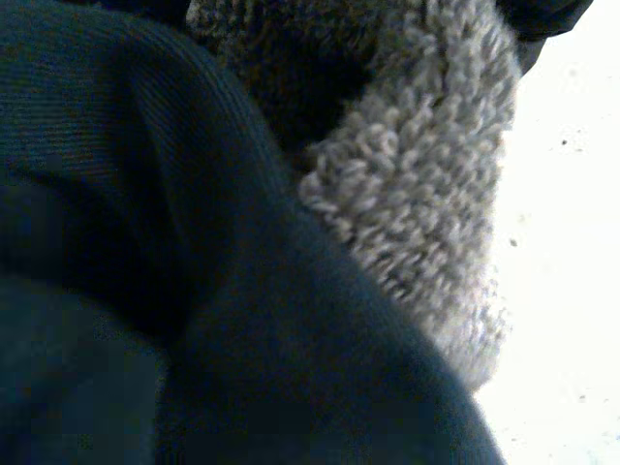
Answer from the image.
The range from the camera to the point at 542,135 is 47.3 centimeters.
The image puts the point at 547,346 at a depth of 44.7 centimeters.
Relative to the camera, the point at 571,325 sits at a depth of 44.8 centimeters.
